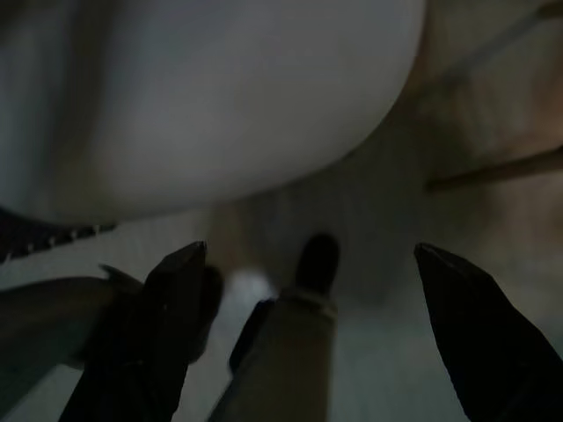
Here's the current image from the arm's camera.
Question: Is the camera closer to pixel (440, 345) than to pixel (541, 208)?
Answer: yes

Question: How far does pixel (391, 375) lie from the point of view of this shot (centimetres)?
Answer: 62.9 centimeters

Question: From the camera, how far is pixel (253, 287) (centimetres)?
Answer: 66.6 centimeters

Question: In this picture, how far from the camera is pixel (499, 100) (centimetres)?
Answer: 63.0 centimeters

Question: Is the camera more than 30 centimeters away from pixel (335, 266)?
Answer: yes

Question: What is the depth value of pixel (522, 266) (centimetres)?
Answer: 61.9 centimeters

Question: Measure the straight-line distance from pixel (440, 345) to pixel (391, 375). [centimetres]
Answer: 61.7 centimeters

